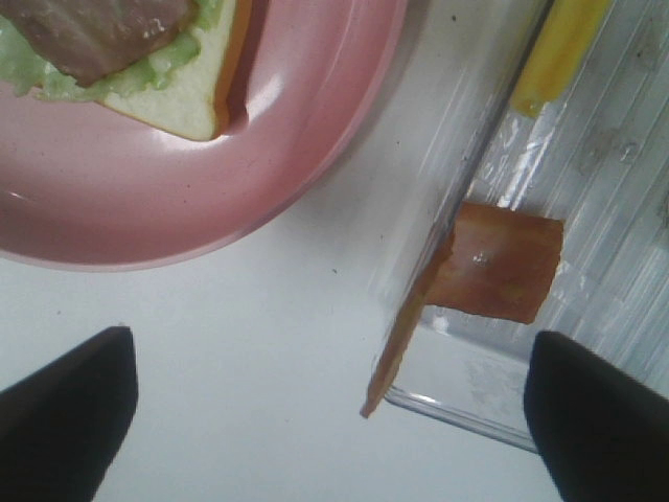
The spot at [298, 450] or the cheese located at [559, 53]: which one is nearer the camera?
the cheese located at [559, 53]
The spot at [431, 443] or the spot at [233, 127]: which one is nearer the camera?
the spot at [233, 127]
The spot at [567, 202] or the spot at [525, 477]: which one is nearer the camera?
the spot at [567, 202]
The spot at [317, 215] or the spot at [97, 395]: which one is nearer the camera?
the spot at [97, 395]
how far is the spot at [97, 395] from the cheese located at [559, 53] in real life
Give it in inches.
approx. 4.8 inches
